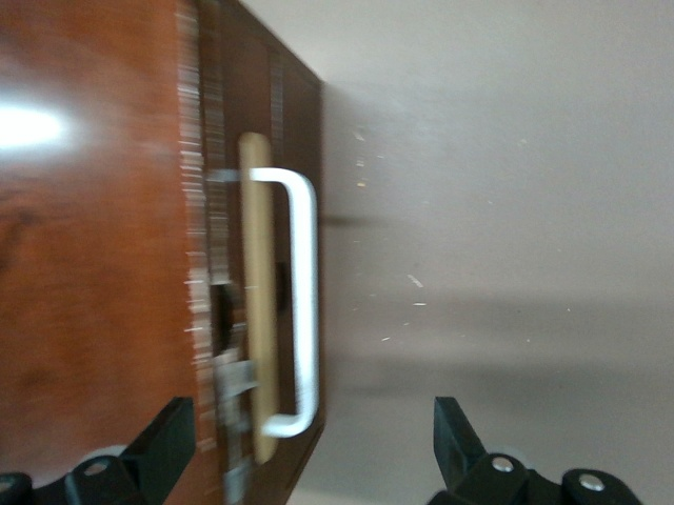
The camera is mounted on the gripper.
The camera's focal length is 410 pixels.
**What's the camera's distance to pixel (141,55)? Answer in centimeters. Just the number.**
18.3

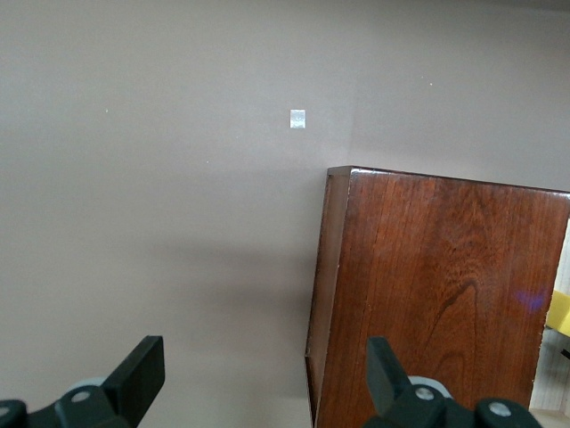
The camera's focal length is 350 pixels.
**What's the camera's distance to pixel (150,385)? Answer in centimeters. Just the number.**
13.7

